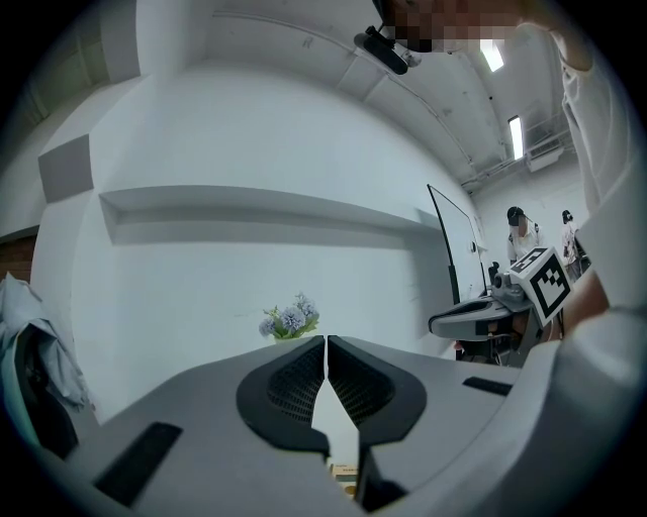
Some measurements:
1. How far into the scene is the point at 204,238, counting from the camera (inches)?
20.6in
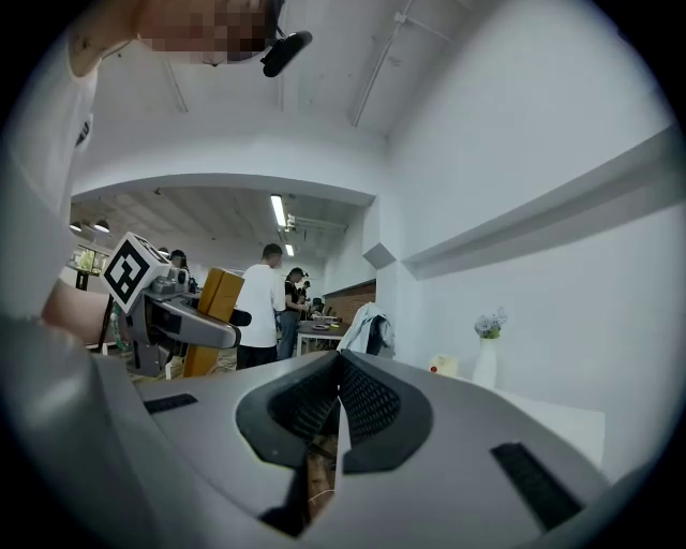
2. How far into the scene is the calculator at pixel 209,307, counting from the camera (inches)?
5.8in
